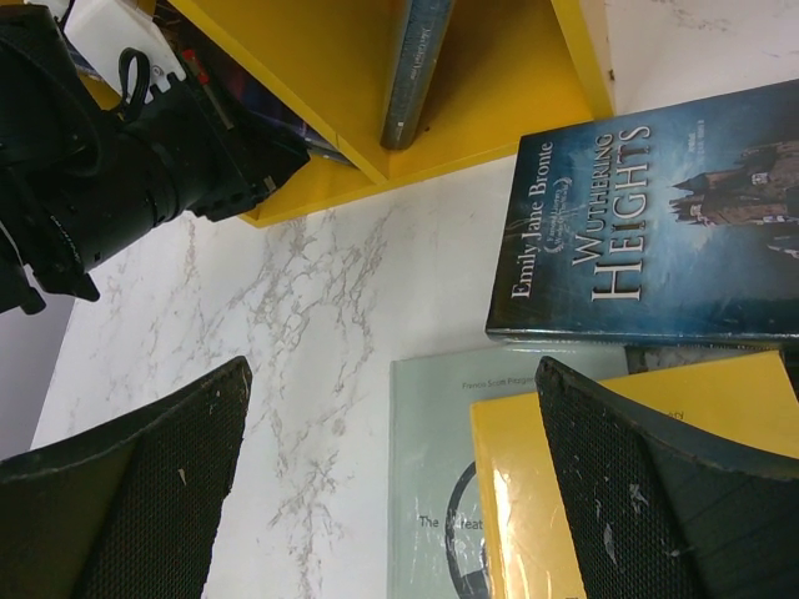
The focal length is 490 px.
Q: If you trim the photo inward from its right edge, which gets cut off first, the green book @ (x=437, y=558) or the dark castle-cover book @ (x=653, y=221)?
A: the dark castle-cover book
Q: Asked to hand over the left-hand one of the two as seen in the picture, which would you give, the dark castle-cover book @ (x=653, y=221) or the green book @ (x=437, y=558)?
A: the green book
